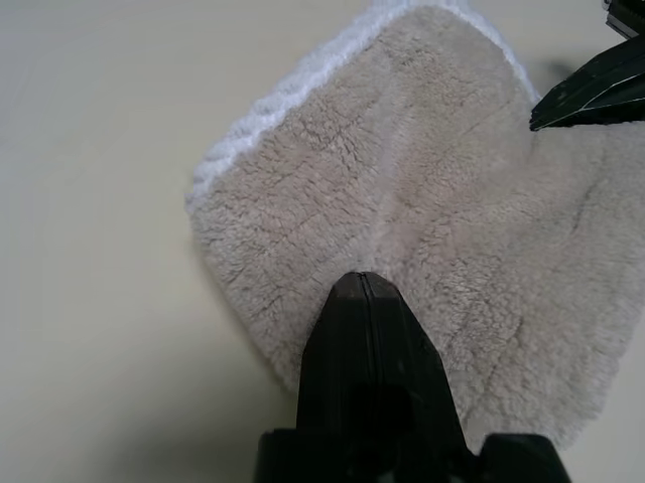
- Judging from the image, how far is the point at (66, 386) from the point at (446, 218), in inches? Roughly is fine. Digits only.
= 6
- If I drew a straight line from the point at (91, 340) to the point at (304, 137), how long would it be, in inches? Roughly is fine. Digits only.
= 4
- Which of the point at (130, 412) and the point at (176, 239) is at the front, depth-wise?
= point at (130, 412)
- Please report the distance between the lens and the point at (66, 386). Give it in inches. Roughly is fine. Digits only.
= 5
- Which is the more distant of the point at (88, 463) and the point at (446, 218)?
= point at (446, 218)
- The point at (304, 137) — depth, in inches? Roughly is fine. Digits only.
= 7
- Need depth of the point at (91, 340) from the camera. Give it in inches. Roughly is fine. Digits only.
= 5
